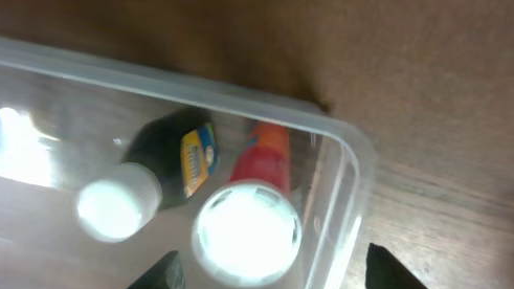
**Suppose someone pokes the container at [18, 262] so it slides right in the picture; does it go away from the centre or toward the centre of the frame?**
Toward the centre

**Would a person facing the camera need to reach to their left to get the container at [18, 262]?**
No

